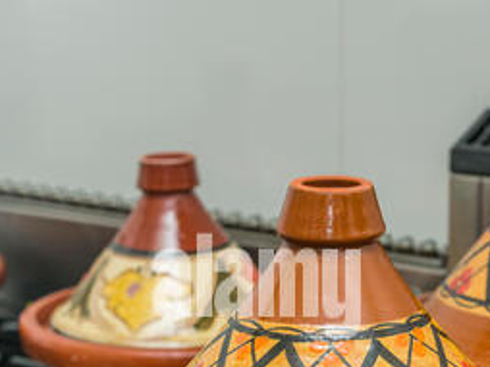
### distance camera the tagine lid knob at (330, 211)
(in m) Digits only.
1.324

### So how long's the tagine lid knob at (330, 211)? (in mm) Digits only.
56

